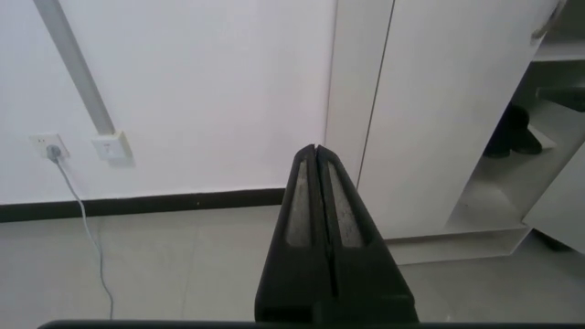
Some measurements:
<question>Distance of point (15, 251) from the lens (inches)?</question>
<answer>Roughly 29.7 inches.</answer>
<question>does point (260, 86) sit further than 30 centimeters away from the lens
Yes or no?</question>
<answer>Yes.</answer>
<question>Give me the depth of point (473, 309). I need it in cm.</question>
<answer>Roughly 69.5 centimeters.</answer>
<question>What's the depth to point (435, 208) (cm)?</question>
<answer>Roughly 62.3 centimeters.</answer>
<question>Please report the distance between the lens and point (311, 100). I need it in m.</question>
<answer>Roughly 0.697 meters.</answer>
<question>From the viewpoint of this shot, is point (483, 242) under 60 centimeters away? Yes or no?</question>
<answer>No.</answer>
